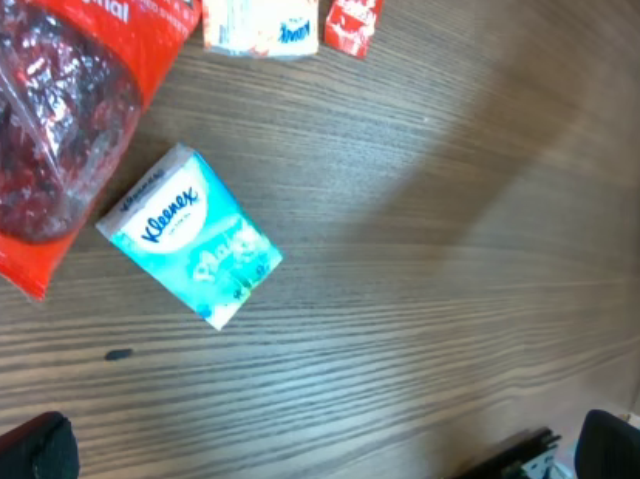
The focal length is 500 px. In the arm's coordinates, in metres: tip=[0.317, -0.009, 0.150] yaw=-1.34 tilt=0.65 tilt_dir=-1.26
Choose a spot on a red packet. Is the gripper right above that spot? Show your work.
Red packet: at (354, 11)
Going straight down, the gripper lands at: (107, 228)
Error right in the picture: about 0.141 m
Error up in the picture: about 0.085 m
Picture right, in the arm's axes = (cos(yaw), sin(yaw)) = (cos(-1.34), sin(-1.34)) = (0.229, -0.973)
Picture up, in the arm's axes = (-sin(yaw), cos(yaw)) = (0.973, 0.229)
Move = error right * picture right + error up * picture up = 0.141 * (0.229, -0.973) + 0.085 * (0.973, 0.229) = (0.115, -0.118) m
New position = tip + move = (0.317, -0.009) + (0.115, -0.118) = (0.432, -0.127) m
Distance to move = sqrt(0.115^2 + (-0.118)^2) = 0.165 m
Lined up (within 0.02 m)? 0.165 >= 0.02, so no
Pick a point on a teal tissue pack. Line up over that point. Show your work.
Teal tissue pack: at (180, 227)
Going straight down, the gripper lands at: (107, 228)
Error right in the picture: about 0.027 m
Error up in the picture: about -0.002 m
Picture right, in the arm's axes = (cos(yaw), sin(yaw)) = (cos(-1.34), sin(-1.34)) = (0.229, -0.973)
Picture up, in the arm's axes = (-sin(yaw), cos(yaw)) = (0.973, 0.229)
Move = error right * picture right + error up * picture up = 0.027 * (0.229, -0.973) + (-0.002) * (0.973, 0.229) = (0.004, -0.027) m
New position = tip + move = (0.317, -0.009) + (0.004, -0.027) = (0.321, -0.036) m
Distance to move = sqrt(0.004^2 + (-0.027)^2) = 0.027 m
Lined up already (within 0.02 m)? 0.027 >= 0.02, so no
